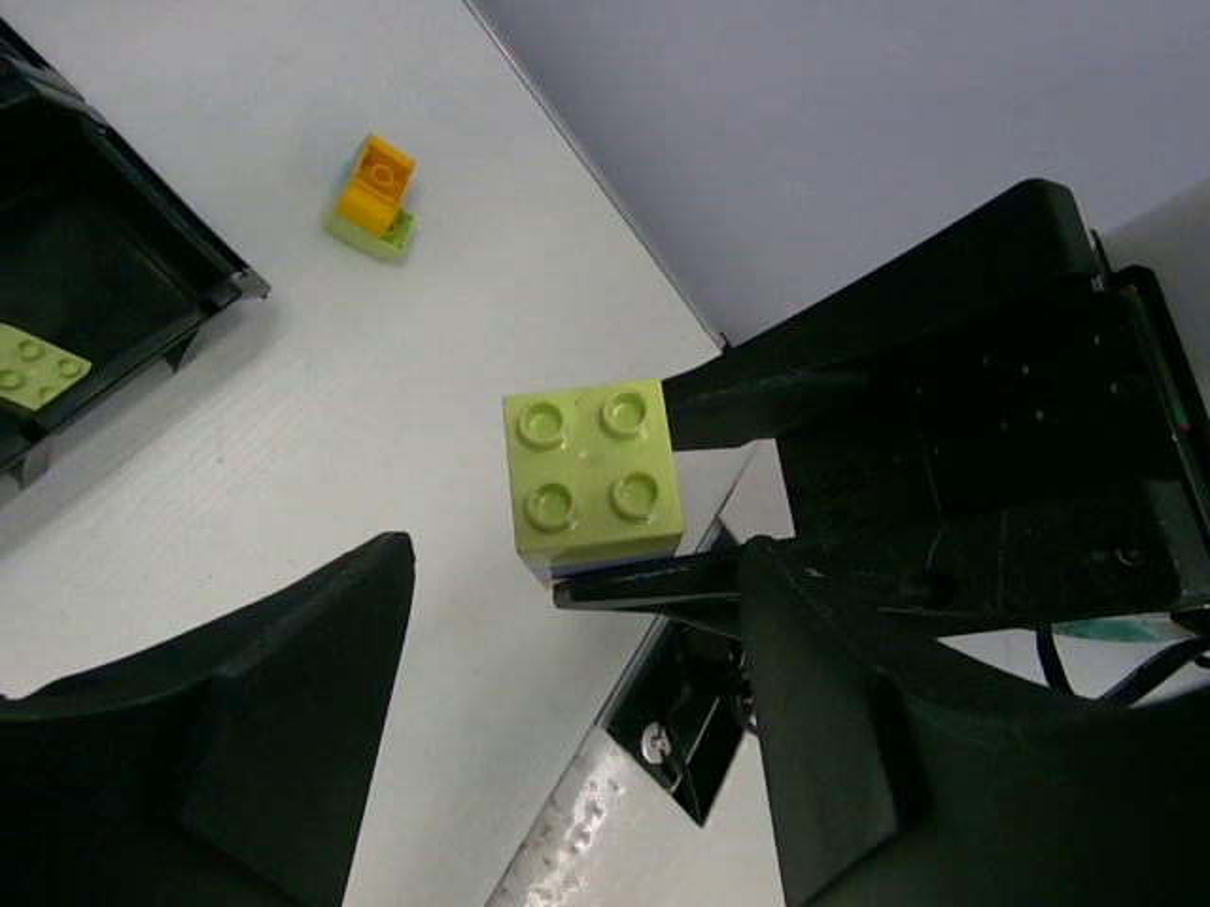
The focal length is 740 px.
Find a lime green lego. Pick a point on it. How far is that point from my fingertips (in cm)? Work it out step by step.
Where the fingertips would meet: pixel (570, 549), depth ≈ 14.9 cm
Lime green lego: pixel (590, 448), depth ≈ 14.1 cm
Forward = object depth − fingertip depth = 14.1 − 14.9 = -0.8 cm
Right of the fingertips ≈ 0.4 cm
Down from the fingertips ≈ -2.0 cm
Distance = √(forward² + right² + down²) = √((-0.8)² + 0.4² + (-2.0)²) = 2.2 cm
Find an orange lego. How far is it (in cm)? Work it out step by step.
Pixel: (371, 199)
Edges: (352, 176), (402, 199)
Size in the image = √((402 − 352)² + (199 − 176)²) = 55 px
True size ≈ 3.2 cm
Distance from the camera = focal length × true size ÷ size in the image = 740 × 3.2 ÷ 55 = 43.1 cm
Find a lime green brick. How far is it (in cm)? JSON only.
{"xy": [392, 244], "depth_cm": 46.8}
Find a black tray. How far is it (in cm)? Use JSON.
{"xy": [116, 274], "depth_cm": 37.8}
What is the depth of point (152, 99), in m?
0.411
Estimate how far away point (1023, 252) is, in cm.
14.1
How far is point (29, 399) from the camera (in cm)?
32.7
